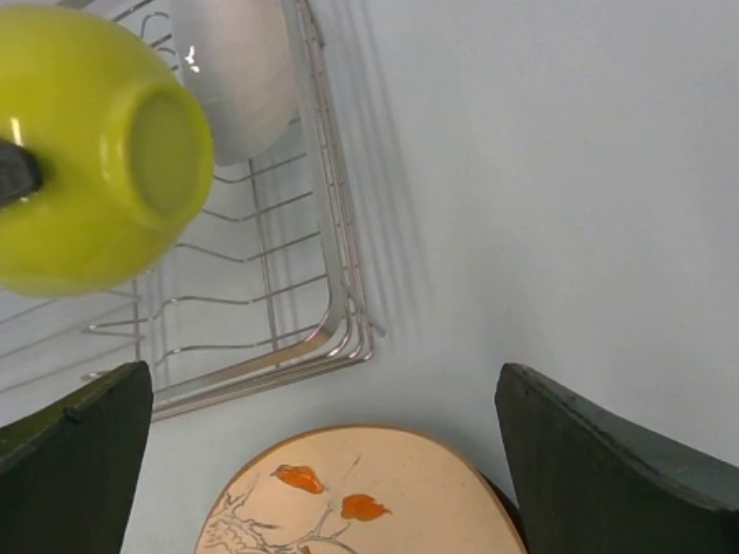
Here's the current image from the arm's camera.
Prompt: If a grasp were aimed at the exact centre of this view, on which side of the gripper would the lime-green bowl near (53, 80) be, left or right?
Response: left

Prompt: Of the left or right border of the picture, which does the white bowl near (230, 33) sit nearer to?
Response: left

Prompt: Going by the picture, should the lime-green bowl near (53, 80) be shifted left or right to make it less off-centre?
Response: right

Prompt: To set a sponge in the same half of the image as the white bowl near (230, 33), should the robot put it in the right or left half?
Response: left

